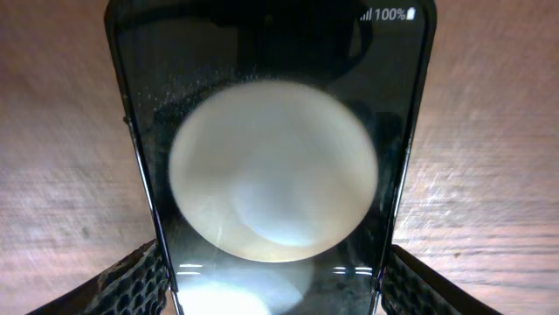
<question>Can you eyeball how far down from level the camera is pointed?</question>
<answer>Approximately 64 degrees</answer>
